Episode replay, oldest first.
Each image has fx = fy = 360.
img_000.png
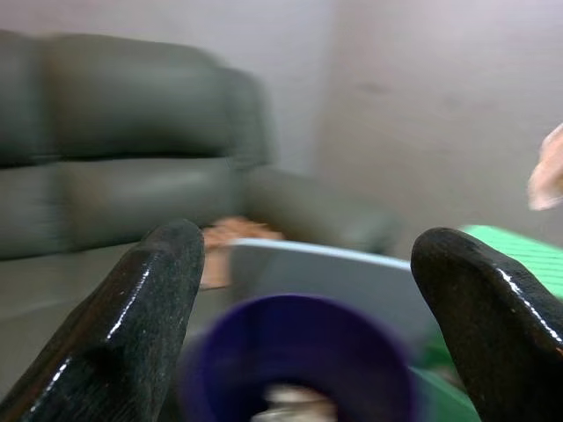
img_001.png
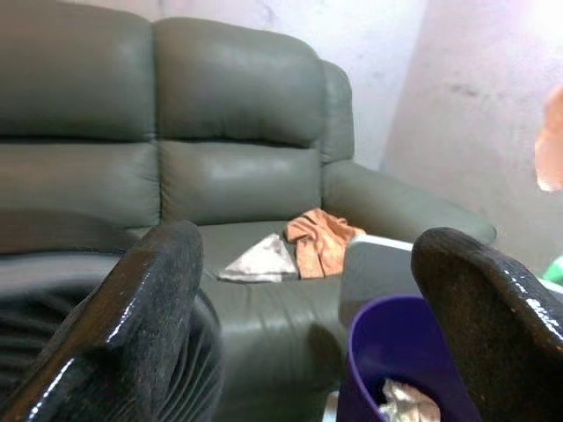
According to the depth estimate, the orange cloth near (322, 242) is 96 cm from the camera.
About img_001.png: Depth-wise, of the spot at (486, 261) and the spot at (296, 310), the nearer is the spot at (486, 261).
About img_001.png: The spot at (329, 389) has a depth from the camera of 75 cm.
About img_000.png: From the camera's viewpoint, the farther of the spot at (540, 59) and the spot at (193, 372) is the spot at (540, 59).
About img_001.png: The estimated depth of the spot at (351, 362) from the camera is 43 cm.
